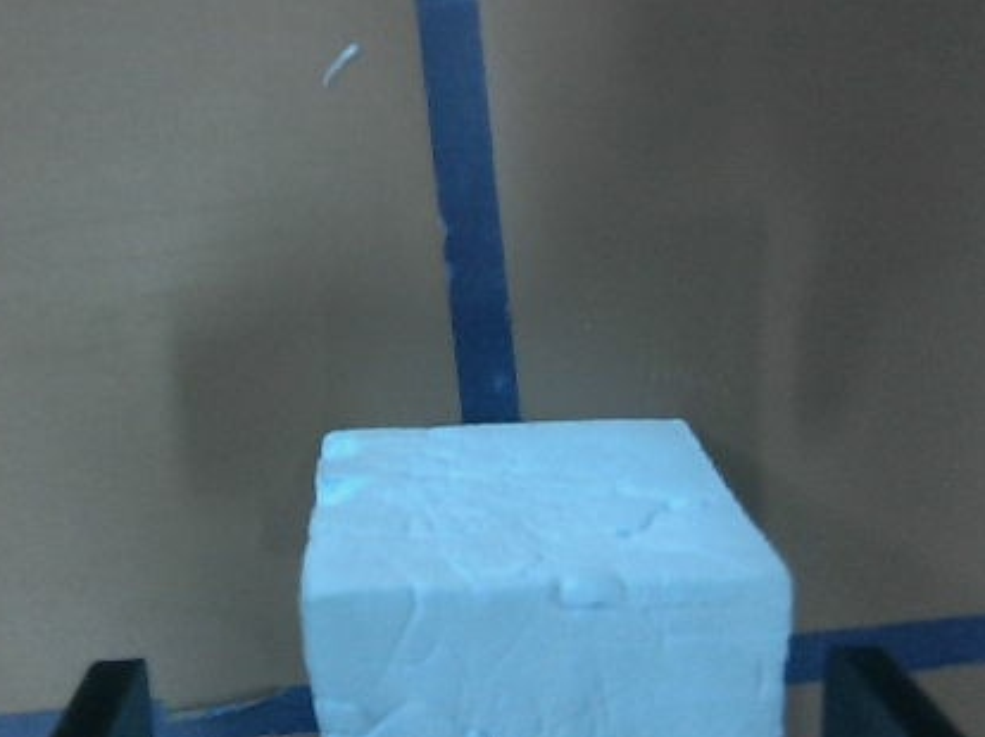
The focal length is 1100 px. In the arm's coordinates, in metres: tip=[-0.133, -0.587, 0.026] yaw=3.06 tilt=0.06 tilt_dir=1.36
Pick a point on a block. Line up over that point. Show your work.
Block: pixel (548, 605)
Spot straight below the gripper: (479, 677)
Gap right in the image ~ 0.007 m
Gap up in the image ~ 0.023 m
Image right, in the arm's axes = (cos(yaw), sin(yaw)) = (cos(3.06), sin(3.06)) = (-0.997, 0.082)
Image up, in the arm's axes = (-sin(yaw), cos(yaw)) = (-0.082, -0.997)
Move = gap right * image right + gap up * image up = 0.007 * (-0.997, 0.082) + 0.023 * (-0.082, -0.997) = (-0.009, -0.022) m
Goal = tip + move = (-0.133, -0.587) + (-0.009, -0.022) = (-0.142, -0.609) m
Distance to move = sqrt((-0.009)**2 + (-0.022)**2) = 0.024 m
Lined up before moving (within 0.02 m)? 0.024 >= 0.02, so no
